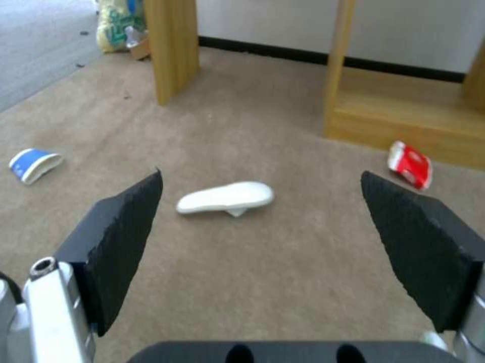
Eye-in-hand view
At full length, the white insole measures close to 25.7 cm.
The white insole sits 64.2 cm from the camera.
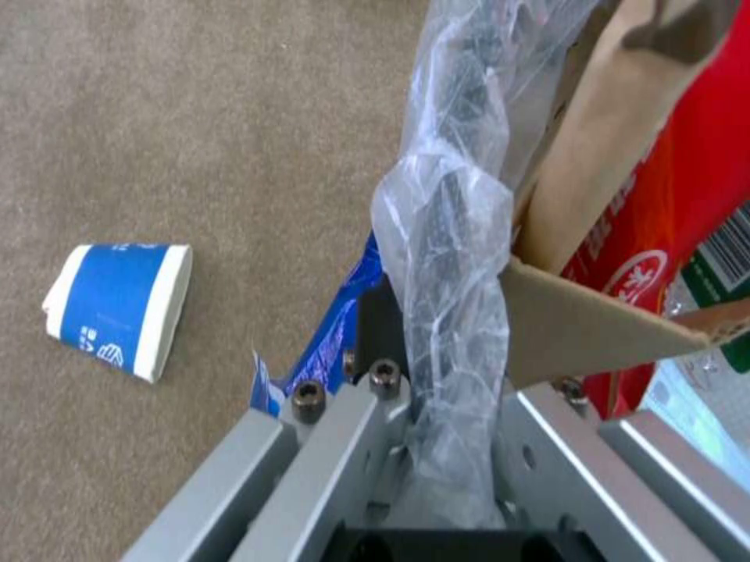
The blue-white cup sits 37.1 cm from the camera.
